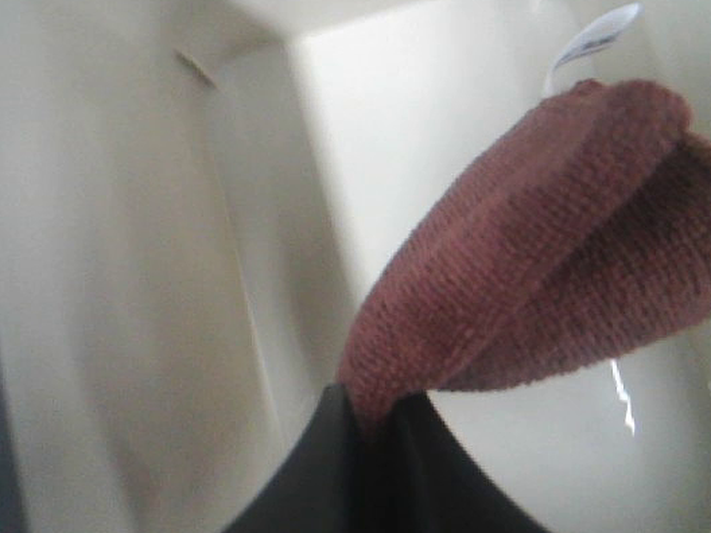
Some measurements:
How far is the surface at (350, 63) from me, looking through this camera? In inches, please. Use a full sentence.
In camera coordinates, the surface at (350, 63) has a depth of 15.0 inches.
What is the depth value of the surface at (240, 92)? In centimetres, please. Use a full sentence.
Along the camera's viewing axis, the surface at (240, 92) is 38.8 centimetres out.
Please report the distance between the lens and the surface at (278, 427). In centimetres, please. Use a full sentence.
The surface at (278, 427) lies at roughly 36.0 centimetres from the camera.
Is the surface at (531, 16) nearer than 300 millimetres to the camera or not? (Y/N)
N
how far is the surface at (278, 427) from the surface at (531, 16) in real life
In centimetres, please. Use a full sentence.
The 3D distance between the surface at (531, 16) and the surface at (278, 427) comes to 26.4 centimetres.
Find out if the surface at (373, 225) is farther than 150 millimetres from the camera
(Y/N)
Y
